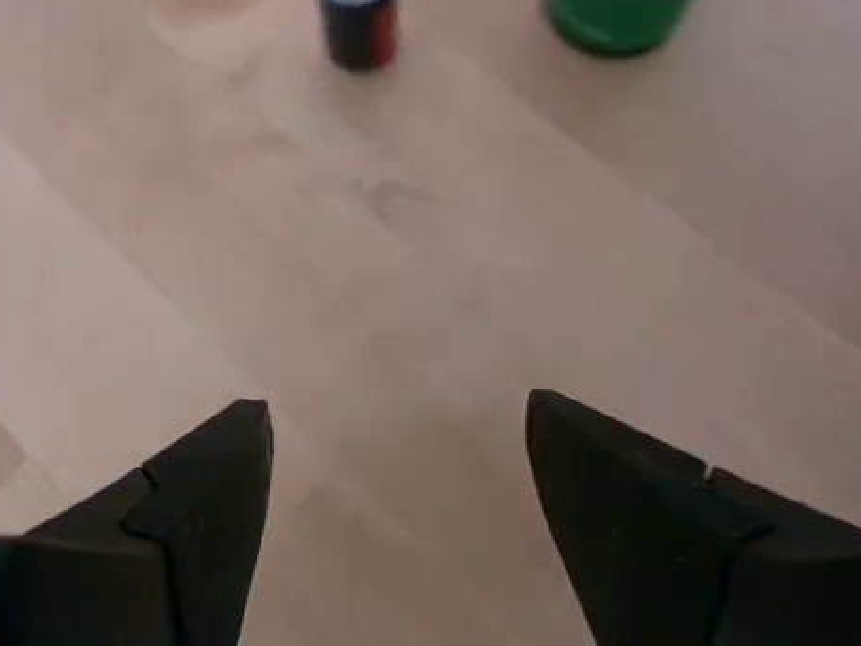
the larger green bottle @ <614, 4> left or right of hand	right
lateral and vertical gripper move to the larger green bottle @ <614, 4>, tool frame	right 5 centimeters and up 7 centimeters
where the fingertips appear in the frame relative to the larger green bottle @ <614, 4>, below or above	below
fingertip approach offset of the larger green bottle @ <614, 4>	5 centimeters
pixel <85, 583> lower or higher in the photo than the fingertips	lower
